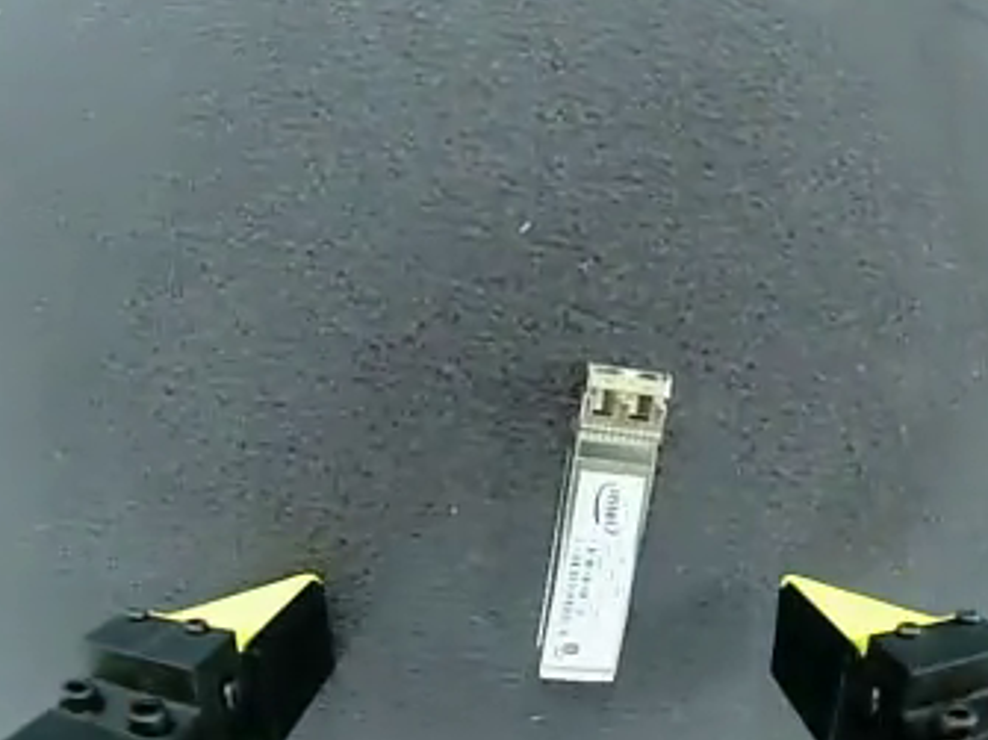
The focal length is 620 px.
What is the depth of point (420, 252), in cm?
10.5
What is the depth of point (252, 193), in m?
0.101
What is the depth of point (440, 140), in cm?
10.5
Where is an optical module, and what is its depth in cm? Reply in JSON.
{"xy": [606, 526], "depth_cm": 10.0}
